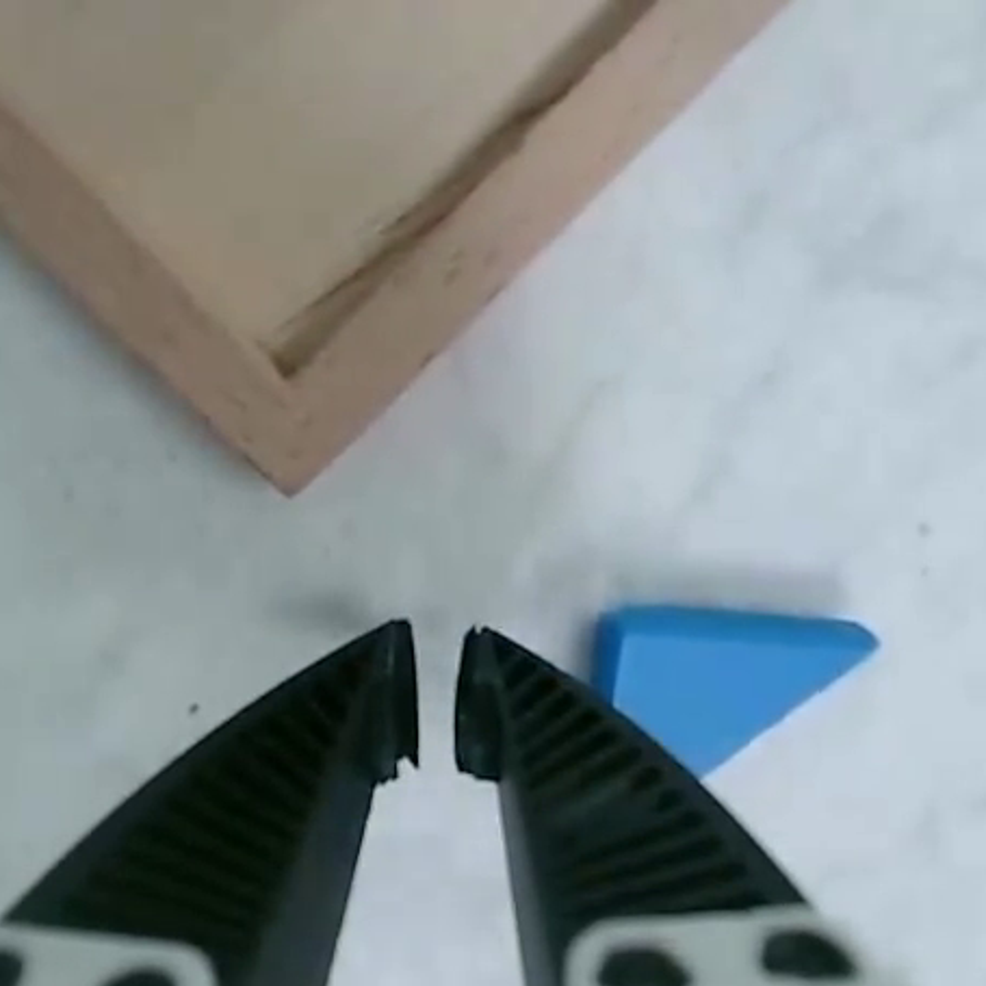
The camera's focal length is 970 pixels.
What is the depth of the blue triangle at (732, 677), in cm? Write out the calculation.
Physical size ≈ 1.9 cm
Edges: (727, 759), (737, 610)
Apparent size = √((737 − 727)² + (759 − 610)²) = 149 px
Distance from the camera = focal length × physical size / apparent size = 970 × 1.9 / 149 = 12.4 cm
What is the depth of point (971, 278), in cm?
11.8
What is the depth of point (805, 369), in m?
0.119
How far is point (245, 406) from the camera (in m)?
0.113
